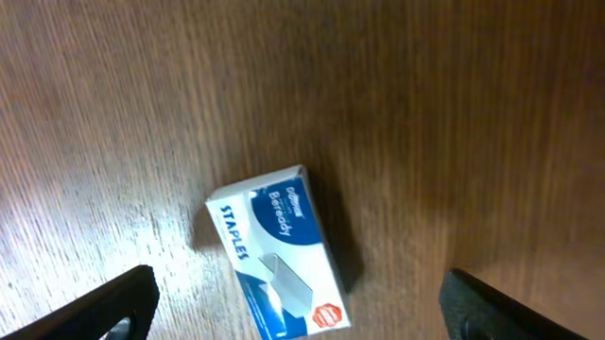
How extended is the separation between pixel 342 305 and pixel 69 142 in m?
0.105

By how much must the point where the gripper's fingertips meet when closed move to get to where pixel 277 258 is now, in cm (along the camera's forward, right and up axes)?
(-0.5, -0.6, 0.9)

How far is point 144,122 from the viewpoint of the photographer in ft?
0.327

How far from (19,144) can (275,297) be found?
102mm

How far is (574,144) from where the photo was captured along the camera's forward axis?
8.9 centimetres

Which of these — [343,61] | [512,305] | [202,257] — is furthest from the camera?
[202,257]

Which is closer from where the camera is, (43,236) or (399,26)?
(399,26)

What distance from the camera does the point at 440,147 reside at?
3.65 inches

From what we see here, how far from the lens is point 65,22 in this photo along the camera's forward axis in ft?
0.307

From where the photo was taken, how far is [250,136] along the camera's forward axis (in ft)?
0.320

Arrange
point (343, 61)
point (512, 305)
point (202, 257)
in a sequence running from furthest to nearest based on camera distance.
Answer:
1. point (202, 257)
2. point (343, 61)
3. point (512, 305)

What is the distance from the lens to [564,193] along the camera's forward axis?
0.306ft

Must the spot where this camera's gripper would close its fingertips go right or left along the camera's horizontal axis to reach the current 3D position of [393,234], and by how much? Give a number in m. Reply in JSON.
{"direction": "right", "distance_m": 0.032}

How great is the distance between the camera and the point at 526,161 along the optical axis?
9.2cm

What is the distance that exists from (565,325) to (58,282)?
0.188 m

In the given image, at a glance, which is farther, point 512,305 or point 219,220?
point 219,220

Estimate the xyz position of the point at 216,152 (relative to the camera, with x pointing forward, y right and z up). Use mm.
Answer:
(100, -27, 5)

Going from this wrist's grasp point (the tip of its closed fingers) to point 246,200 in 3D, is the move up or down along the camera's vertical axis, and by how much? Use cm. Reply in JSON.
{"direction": "up", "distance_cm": 2.6}

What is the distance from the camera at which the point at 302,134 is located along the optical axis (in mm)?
95

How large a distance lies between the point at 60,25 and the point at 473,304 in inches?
5.63

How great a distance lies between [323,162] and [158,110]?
0.183 ft

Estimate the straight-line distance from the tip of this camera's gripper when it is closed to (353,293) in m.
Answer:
0.026

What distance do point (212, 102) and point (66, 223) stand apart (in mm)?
73

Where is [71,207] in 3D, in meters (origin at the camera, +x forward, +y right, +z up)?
(0.110, -0.083, -0.014)

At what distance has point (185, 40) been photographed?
0.092m

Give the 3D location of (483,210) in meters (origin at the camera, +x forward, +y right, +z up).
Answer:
(0.097, 0.058, -0.013)

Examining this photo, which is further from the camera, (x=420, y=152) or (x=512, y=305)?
(x=420, y=152)
